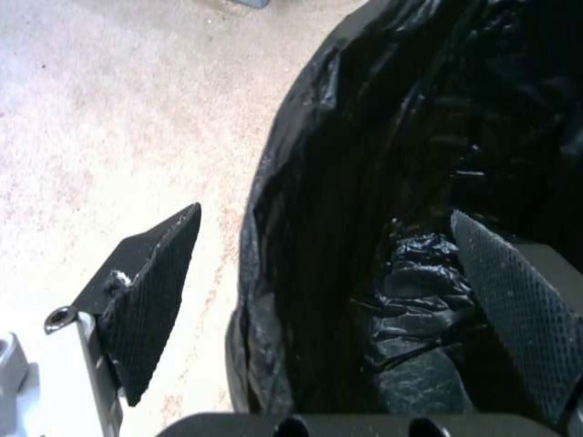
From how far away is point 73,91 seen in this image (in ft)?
1.894

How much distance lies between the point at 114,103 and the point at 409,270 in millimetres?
543

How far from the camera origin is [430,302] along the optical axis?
0.331 metres

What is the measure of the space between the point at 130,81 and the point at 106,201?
0.202m

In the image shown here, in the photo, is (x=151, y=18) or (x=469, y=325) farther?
(x=151, y=18)

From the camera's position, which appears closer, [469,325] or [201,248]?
[469,325]

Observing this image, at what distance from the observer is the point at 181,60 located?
1.828 feet

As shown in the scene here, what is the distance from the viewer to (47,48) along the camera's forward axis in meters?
0.644

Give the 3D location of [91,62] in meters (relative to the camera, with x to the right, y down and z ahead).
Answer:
(-0.406, -0.248, 0.603)

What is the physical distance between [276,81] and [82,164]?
1.125 feet

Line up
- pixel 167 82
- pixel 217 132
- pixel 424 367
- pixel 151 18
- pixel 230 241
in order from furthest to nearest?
pixel 151 18, pixel 167 82, pixel 217 132, pixel 230 241, pixel 424 367

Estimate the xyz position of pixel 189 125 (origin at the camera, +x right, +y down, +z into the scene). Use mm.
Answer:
(-167, -123, 493)

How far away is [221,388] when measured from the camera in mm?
338

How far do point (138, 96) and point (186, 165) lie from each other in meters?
0.175

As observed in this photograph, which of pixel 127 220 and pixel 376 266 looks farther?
pixel 127 220

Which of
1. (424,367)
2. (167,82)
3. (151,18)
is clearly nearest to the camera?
(424,367)

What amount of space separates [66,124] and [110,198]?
192 millimetres

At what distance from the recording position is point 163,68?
0.559 meters

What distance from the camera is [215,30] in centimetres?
57.2

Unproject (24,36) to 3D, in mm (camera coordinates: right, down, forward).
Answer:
(-604, -321, 673)

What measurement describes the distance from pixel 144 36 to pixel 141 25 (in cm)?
3.3

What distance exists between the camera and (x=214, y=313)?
37.0 cm

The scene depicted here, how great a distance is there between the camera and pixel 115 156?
1.628 ft
